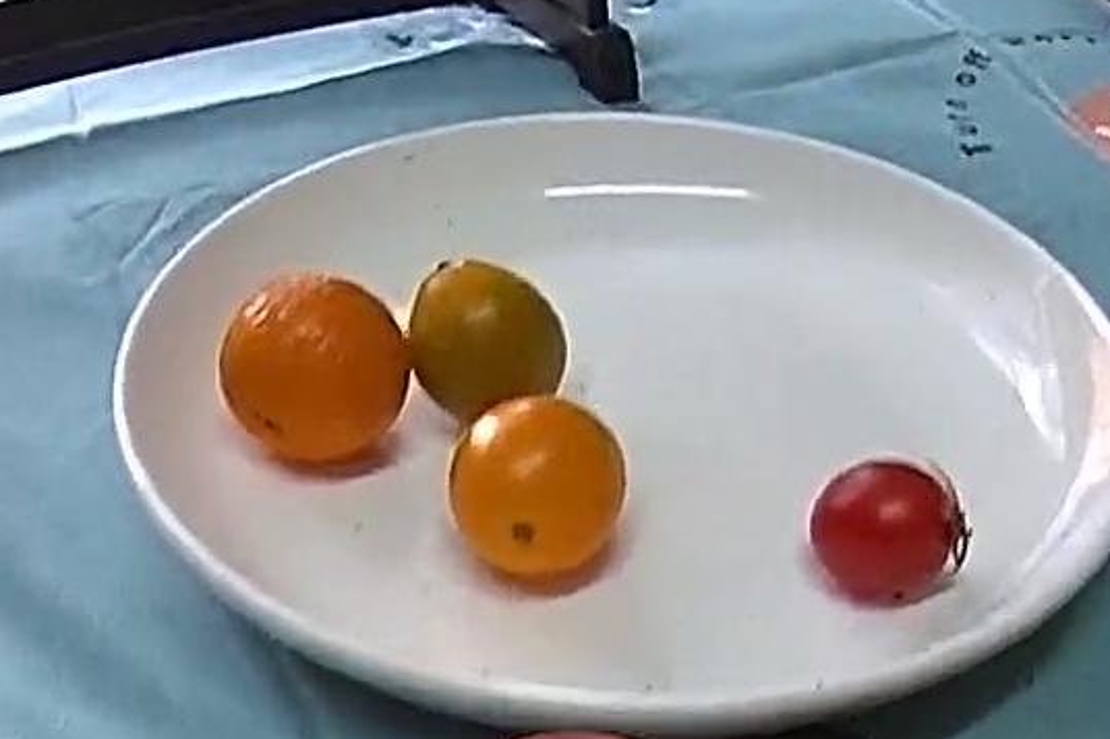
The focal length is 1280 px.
<question>Is the pixel column number of the white plate at (779,307) higher than that of the image's centre column? Answer in JSON.</question>
<answer>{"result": "yes"}</answer>
<question>If this photo were flipped top to bottom, which half would the orange at (307,352) appear in, right or left? Answer in JSON.</question>
<answer>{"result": "left"}</answer>
